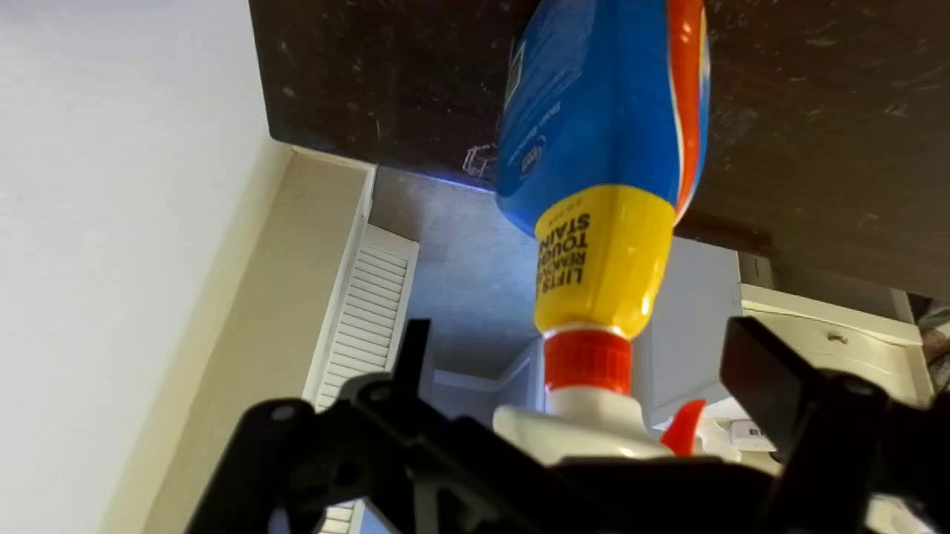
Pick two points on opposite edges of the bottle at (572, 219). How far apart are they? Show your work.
Actual size: about 7.8 cm
Endpoints: (504, 213), (673, 228)
Size in the image = sqrt((673 - 504)^2 + (228 - 213)^2) = 170 px
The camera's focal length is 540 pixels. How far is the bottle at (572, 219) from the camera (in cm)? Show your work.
Distance from the camera = focal length * actual size / size in the image = 540 * 7.8 / 170 = 24.8 cm
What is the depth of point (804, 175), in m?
0.41
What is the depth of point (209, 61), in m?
0.85
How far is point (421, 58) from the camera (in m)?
0.36
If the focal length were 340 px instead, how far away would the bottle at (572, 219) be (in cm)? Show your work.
Distance from the camera = focal length * actual size / size in the image = 340 * 7.8 / 170 = 15.6 cm
